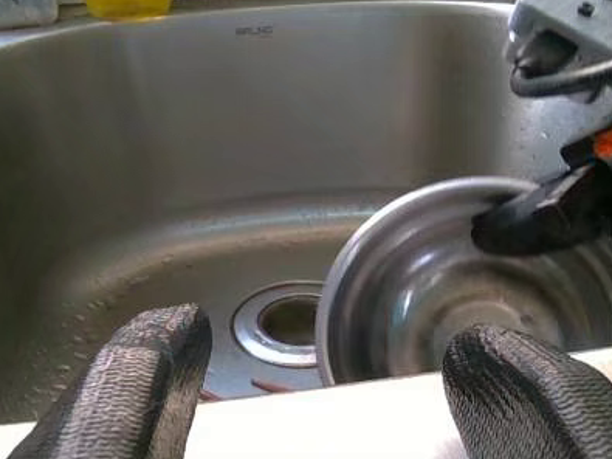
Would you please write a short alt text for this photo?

A robot gripper reaches over a stainless steel sink with a metal bowl inside.

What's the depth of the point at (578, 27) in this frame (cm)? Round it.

about 22 cm

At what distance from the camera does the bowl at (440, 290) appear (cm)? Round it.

about 28 cm

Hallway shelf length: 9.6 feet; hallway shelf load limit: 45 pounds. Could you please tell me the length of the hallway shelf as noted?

9.6 feet

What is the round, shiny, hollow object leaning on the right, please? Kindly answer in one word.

Bowl

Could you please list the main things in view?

Sink, drain, metal bowl, gripper fingers

